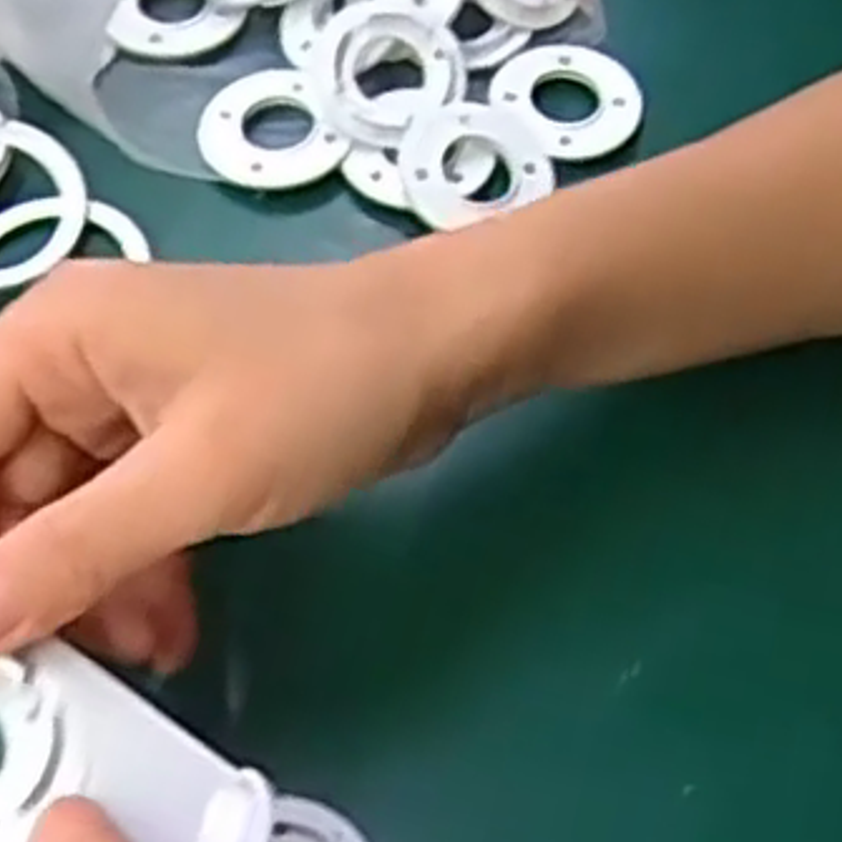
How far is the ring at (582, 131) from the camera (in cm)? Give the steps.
Edge pixels: (489, 101), (644, 101)
Real size ≈ 4.7 cm
Size in pixels = 644 - 489 = 155 px
Focal length ≈ 1440 px
Depth = focal length * real size / size in pixels = 1440 * 4.7 / 155 = 43.7 cm
